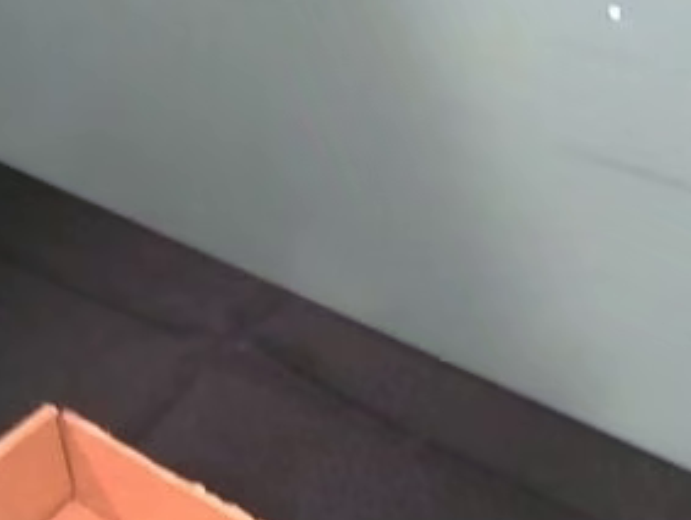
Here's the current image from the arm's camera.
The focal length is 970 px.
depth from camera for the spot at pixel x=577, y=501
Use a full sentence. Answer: From where the picture was taken, the spot at pixel x=577, y=501 is about 32.9 cm away.
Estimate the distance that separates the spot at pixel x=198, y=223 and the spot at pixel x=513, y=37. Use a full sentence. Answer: Measured in 3D, the distance from the spot at pixel x=198, y=223 to the spot at pixel x=513, y=37 is 35.1 cm.
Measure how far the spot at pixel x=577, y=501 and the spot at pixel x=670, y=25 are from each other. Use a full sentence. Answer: From the spot at pixel x=577, y=501 to the spot at pixel x=670, y=25 it is 31.1 cm.
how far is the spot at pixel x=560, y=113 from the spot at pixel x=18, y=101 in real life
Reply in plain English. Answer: Straight-line distance, the spot at pixel x=18, y=101 to the spot at pixel x=560, y=113: 52.9 cm.
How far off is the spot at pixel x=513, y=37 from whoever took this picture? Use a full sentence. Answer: In this image, the depth of the spot at pixel x=513, y=37 is roughly 59.1 cm.
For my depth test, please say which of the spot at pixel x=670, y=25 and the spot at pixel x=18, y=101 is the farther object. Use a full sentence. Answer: Ranking the spot at pixel x=670, y=25 and the spot at pixel x=18, y=101 by depth, the farther comes out as the spot at pixel x=18, y=101.
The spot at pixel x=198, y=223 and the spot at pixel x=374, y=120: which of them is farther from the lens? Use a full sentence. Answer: Of the pair the spot at pixel x=198, y=223 and the spot at pixel x=374, y=120, the one farther out is the spot at pixel x=198, y=223.
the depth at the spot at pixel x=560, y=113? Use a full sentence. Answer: The spot at pixel x=560, y=113 has a depth from the camera of 59.9 cm.
